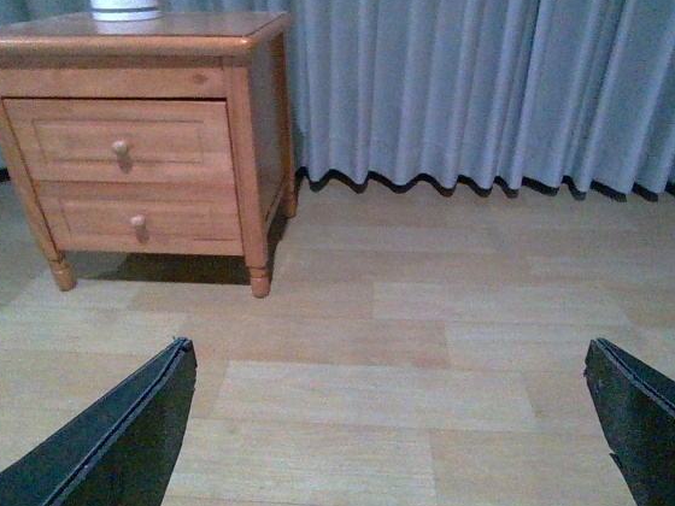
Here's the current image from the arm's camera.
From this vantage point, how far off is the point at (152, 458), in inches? From the viewpoint of this photo, the point at (152, 458) is 3.3 inches away.
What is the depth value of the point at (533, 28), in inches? The distance from the camera to the point at (533, 28) is 41.0 inches.
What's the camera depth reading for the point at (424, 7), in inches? From the lens, the point at (424, 7) is about 41.1 inches away.
